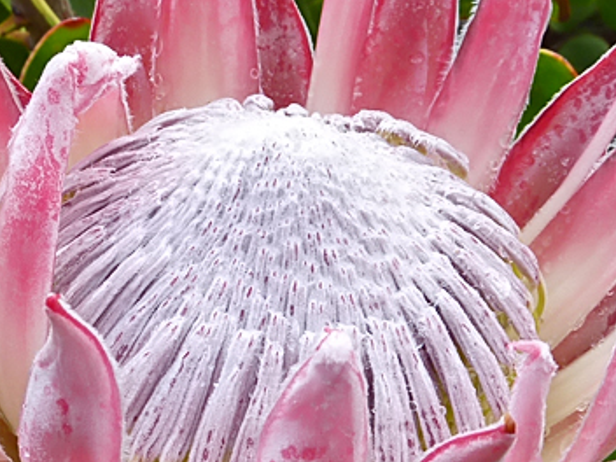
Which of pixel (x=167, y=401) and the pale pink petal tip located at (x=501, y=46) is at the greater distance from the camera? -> the pale pink petal tip located at (x=501, y=46)
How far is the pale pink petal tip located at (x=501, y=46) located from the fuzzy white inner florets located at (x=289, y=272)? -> approx. 7.3 cm
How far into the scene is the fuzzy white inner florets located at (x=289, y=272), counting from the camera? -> approx. 28.9 cm
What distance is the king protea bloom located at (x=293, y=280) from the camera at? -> approx. 28.8 cm
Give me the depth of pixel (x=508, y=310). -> approx. 30.4 cm
